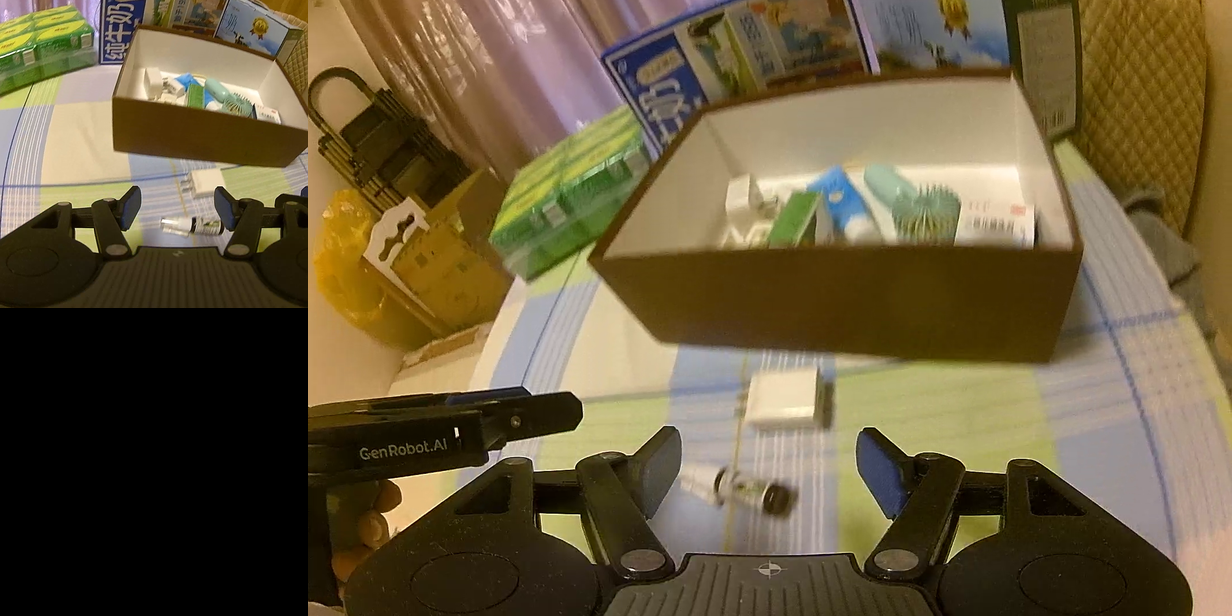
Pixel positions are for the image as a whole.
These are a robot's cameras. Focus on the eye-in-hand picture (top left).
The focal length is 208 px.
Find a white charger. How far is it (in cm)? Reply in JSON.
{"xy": [207, 180], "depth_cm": 31.0}
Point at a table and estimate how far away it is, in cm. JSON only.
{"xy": [71, 135], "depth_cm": 32.7}
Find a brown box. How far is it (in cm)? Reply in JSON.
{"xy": [211, 141], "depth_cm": 31.1}
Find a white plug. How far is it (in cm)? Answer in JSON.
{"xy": [152, 82], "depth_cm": 38.6}
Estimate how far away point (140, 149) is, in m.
0.326
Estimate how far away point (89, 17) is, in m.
1.113
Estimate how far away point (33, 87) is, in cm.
36.8
